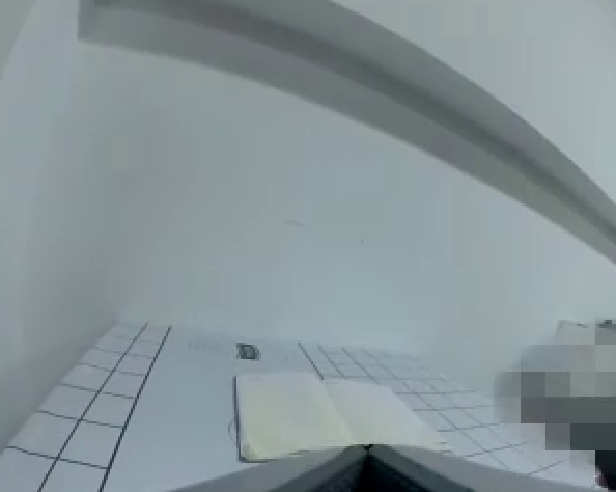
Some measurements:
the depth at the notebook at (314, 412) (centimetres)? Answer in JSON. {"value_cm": 41.8}
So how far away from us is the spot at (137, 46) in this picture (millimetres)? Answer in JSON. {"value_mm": 616}
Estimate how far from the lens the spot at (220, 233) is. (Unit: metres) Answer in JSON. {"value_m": 0.694}
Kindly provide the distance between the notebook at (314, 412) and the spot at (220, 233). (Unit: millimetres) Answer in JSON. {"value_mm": 431}
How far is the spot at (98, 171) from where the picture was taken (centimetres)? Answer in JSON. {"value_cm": 61.8}
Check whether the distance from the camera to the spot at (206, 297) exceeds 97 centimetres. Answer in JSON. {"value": false}
